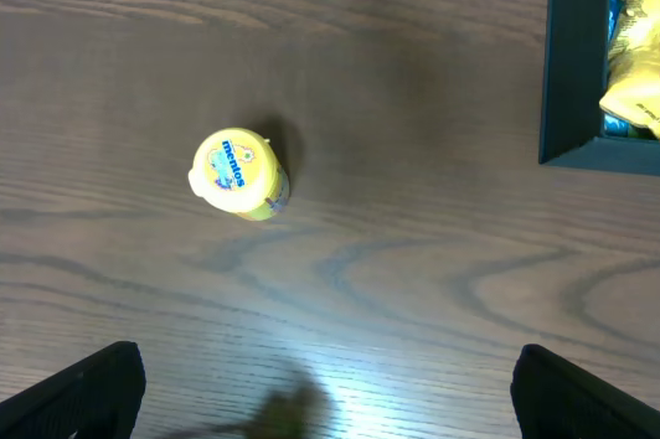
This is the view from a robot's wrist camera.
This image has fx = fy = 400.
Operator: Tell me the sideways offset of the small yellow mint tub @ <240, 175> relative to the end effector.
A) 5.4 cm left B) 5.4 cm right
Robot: A
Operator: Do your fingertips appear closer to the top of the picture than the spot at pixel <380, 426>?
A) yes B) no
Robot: A
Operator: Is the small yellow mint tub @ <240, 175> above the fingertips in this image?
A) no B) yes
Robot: B
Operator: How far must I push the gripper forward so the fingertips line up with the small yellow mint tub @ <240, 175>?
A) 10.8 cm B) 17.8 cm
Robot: B
